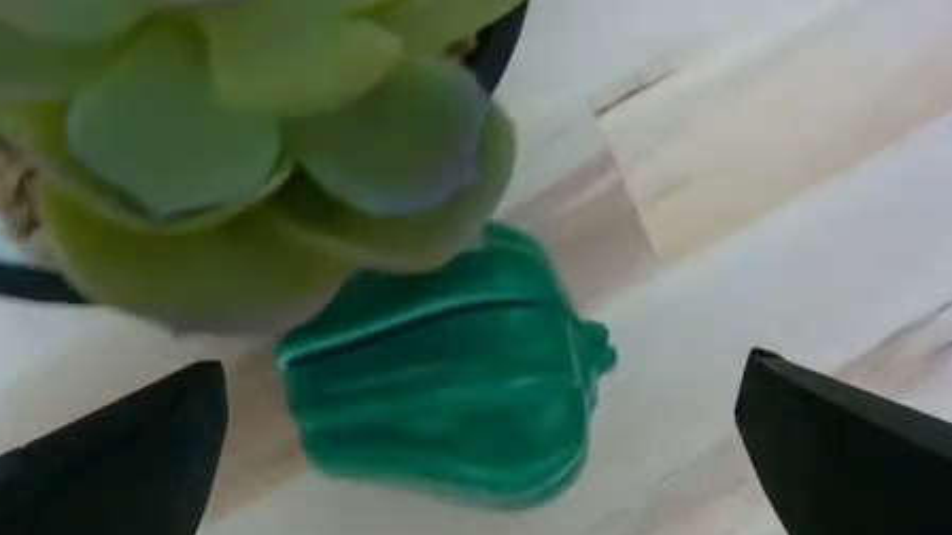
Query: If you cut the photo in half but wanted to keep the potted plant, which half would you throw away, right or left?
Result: Right.
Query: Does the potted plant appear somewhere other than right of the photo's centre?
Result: Yes.
